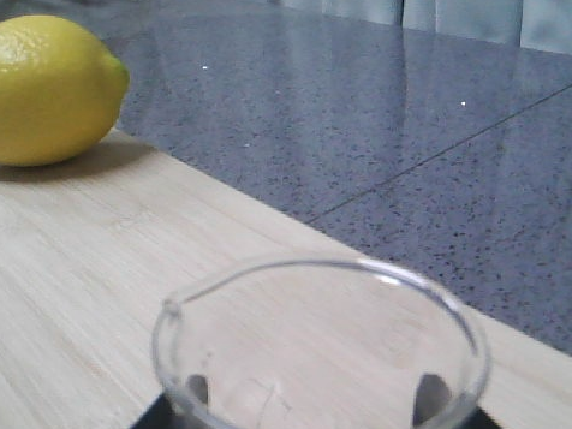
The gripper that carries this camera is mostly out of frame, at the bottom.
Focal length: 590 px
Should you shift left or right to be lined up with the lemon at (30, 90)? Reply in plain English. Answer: Aligning the TCP with the lemon at (30, 90) requires a shift to the left.
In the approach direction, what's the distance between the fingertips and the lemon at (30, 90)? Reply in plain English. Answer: Counting only the direction the gripper points, the lemon at (30, 90) is ahead of the jaw tips by 16.2 cm.
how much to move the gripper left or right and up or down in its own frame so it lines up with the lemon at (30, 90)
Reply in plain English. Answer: In the gripper's frame, pointing the fingers straight at the lemon at (30, 90) calls for a shift of 11.9 cm left and 4.9 cm up.
